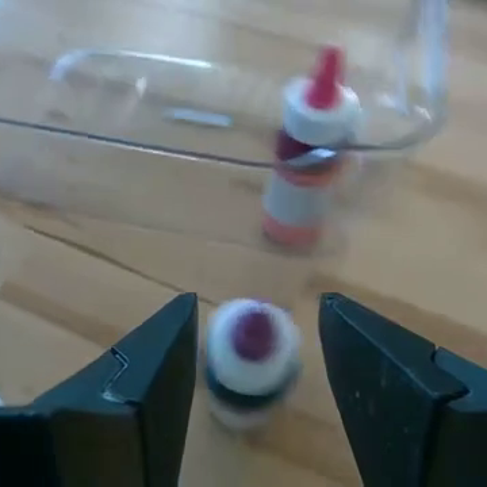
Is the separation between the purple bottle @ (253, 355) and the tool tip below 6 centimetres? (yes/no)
yes
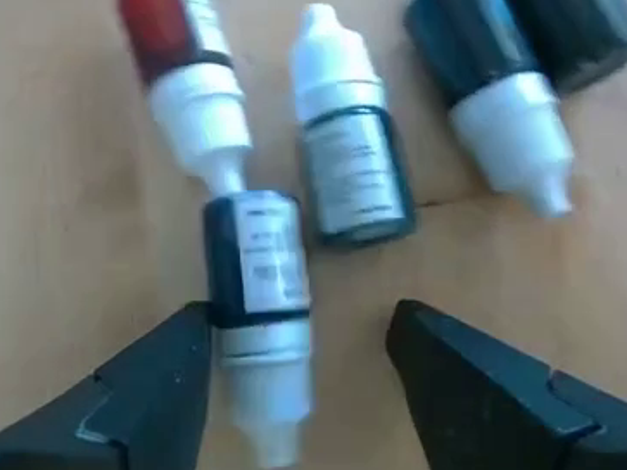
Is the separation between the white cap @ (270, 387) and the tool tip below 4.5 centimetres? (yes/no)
yes
